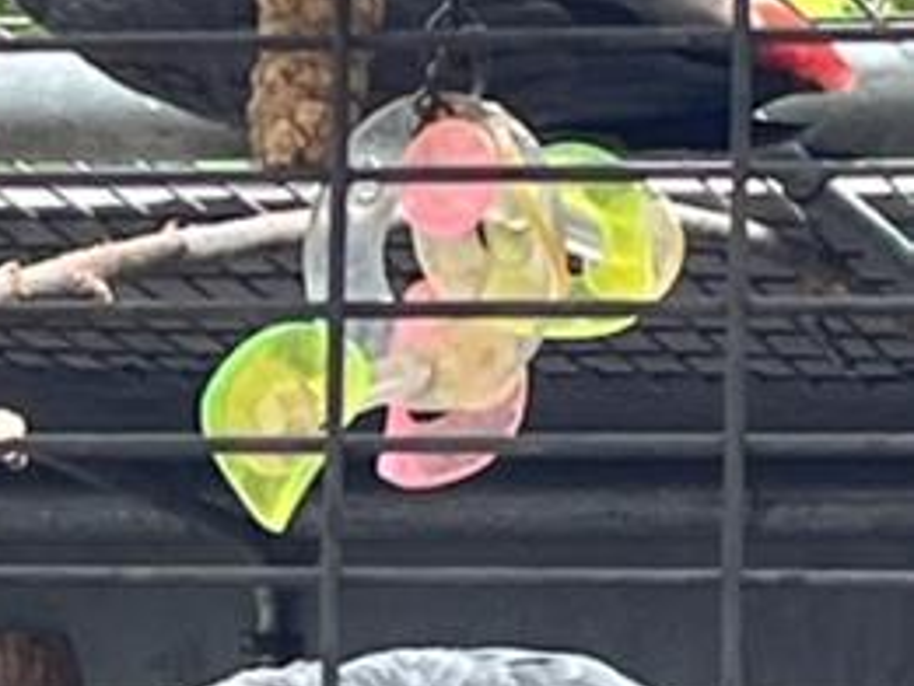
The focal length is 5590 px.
[request] Does the green plastic leaf located at 278,411 measure less than 0.03 metres from side to side? (yes/no)
[reply] no
[request] How far from the camera would you say the hanging bird toy located at 446,295 is?
[reply] The hanging bird toy located at 446,295 sits about 1.47 metres away.
[request] What's the range from the camera to the green plastic leaf located at 278,411?
[reply] 1.48 metres, roughly.
